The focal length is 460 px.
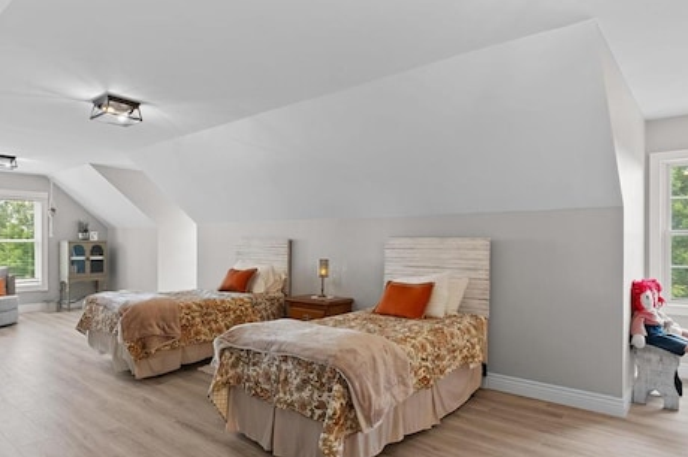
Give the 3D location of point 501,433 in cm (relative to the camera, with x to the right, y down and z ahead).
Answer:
(106, 138, 306)

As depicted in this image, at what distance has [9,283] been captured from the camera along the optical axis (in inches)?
276

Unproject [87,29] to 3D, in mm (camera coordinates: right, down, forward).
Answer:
(-1488, -1159, 2645)

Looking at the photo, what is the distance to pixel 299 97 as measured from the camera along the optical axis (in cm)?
388

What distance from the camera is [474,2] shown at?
2.37 metres

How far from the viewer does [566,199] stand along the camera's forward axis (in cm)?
366

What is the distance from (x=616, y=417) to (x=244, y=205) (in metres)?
4.62

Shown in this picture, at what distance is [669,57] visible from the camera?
2994mm

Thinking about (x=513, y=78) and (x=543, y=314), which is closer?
(x=513, y=78)

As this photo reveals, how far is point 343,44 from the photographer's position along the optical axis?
2.85 meters

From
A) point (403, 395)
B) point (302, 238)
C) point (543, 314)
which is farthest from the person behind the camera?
point (302, 238)

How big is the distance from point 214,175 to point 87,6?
3.37 m

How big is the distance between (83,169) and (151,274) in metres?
1.98

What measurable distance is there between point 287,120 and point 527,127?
2113mm

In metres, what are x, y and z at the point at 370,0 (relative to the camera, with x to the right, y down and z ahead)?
(0.14, -1.17, 2.34)

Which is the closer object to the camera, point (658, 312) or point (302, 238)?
point (658, 312)

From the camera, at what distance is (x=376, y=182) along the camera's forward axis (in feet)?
15.0

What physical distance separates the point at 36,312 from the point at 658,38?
364 inches

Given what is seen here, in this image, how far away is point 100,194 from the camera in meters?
7.63

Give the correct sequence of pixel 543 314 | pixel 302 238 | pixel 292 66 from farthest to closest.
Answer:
pixel 302 238 > pixel 543 314 > pixel 292 66

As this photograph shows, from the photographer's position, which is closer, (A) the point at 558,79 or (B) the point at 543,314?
(A) the point at 558,79

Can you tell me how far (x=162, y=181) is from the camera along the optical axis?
6392 millimetres

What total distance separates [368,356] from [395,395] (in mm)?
299
